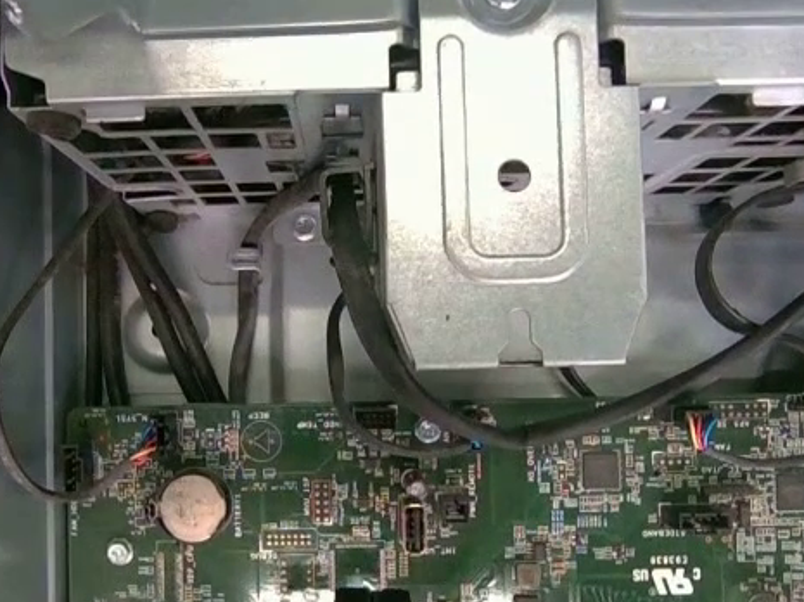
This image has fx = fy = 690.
- the coin battery at pixel (194, 505) or the metal drive cage at pixel (509, 156) farther away: the coin battery
- required jaw opening for the coin battery at pixel (194, 505): 2.0 centimetres
